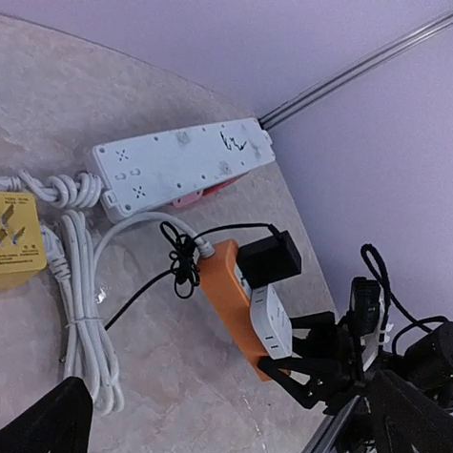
Turning the image 90 degrees clockwise, in which half would the white power strip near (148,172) land, bottom or top?
Answer:
top
Judging by the camera image, is 'the gripper is not to the right of the white power strip' false or true?
Answer:
false
